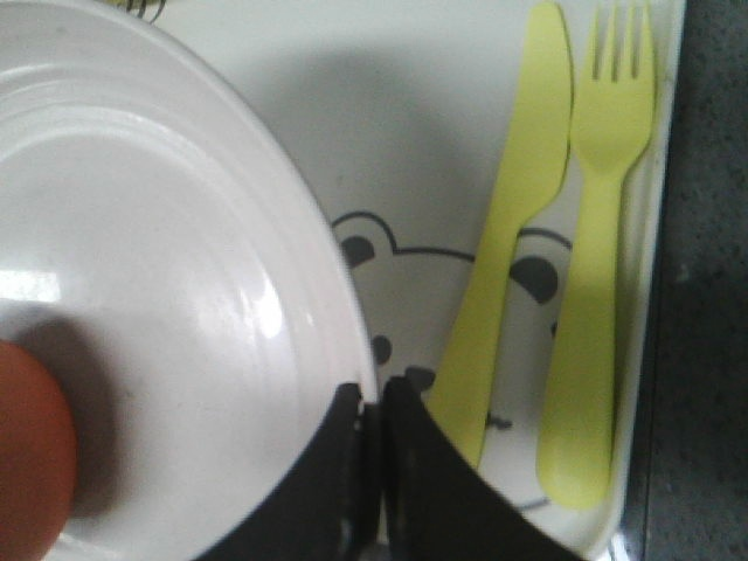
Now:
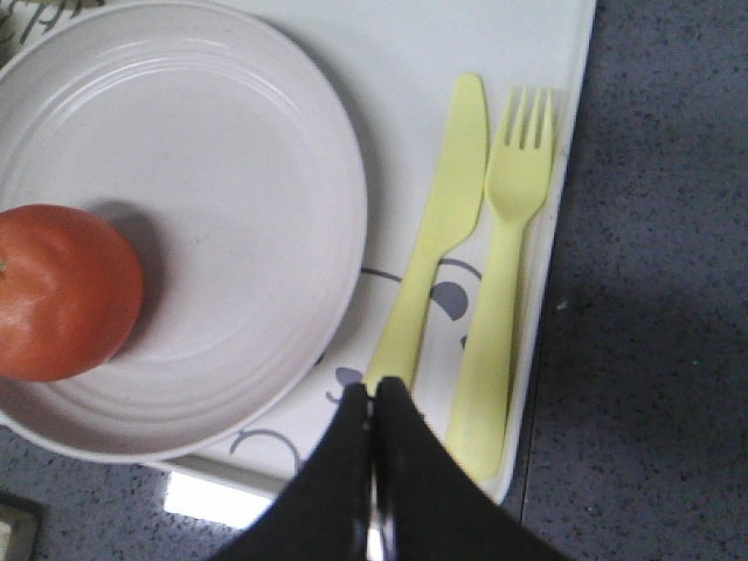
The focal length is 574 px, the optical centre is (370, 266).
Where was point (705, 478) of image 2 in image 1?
out of view
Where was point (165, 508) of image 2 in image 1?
hidden
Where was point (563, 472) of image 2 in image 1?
[698, 495]
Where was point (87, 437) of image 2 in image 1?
hidden
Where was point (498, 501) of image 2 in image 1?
[608, 533]
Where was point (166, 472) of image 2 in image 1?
hidden
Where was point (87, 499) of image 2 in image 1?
hidden
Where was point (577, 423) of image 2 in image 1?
[715, 431]
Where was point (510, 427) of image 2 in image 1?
[618, 436]
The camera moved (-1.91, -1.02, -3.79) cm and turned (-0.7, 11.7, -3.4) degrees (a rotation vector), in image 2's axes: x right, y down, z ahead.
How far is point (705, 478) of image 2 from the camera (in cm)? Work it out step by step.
In image 1: out of view, so can't triangulate
Estimated depth: about 21.7 cm
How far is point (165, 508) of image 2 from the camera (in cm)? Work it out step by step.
In image 1: hidden, so can't triangulate
Estimated depth: about 24.8 cm
